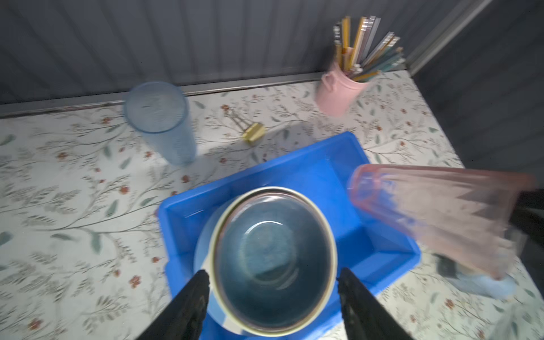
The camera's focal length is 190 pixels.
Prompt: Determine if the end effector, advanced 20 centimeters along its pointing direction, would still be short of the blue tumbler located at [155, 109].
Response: yep

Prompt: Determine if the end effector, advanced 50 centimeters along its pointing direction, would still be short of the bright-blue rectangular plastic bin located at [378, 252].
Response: nope

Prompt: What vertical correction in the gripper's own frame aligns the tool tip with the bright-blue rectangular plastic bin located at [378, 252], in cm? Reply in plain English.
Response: For the arm to point straight at the bright-blue rectangular plastic bin located at [378, 252], its up/down shift in gripper coordinates is 23.1 centimeters down.

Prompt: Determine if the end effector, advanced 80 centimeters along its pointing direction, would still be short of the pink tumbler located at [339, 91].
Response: nope

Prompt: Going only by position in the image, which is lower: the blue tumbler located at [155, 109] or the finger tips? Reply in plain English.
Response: The finger tips are lower in the image.

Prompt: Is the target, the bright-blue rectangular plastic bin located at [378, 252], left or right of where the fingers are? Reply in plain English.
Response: Aligning the TCP with the bright-blue rectangular plastic bin located at [378, 252] requires a shift to the right.

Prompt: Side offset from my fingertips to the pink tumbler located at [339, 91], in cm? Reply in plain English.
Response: Measured sideways from the fingers, the position of the pink tumbler located at [339, 91] is 15.7 centimeters right.

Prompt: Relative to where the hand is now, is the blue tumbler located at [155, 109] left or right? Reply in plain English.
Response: Measured against the claw, the blue tumbler located at [155, 109] lies left.

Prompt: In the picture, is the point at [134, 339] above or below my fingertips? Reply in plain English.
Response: The point at [134, 339] appears below the fingertips in the picture.

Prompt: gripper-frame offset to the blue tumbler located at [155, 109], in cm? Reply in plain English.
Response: Using the gripper's own axes, the move from the fingertips to the blue tumbler located at [155, 109] is 18.8 centimeters left, 3.1 centimeters up and 26.5 centimeters forward.

